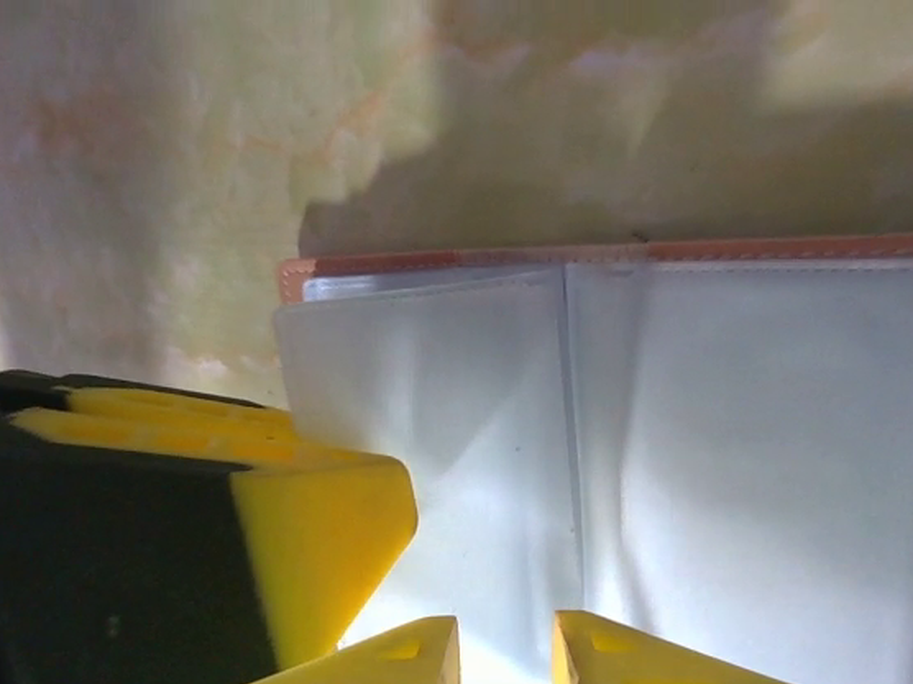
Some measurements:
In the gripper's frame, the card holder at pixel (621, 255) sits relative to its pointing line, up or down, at 5 cm up.
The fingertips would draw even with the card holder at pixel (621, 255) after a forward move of 4 cm.
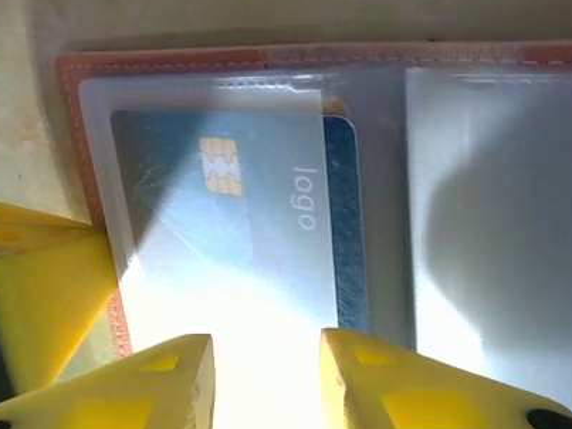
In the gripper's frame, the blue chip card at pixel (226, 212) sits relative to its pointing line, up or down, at 1 cm up.
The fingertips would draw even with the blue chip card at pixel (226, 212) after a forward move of 3 cm.
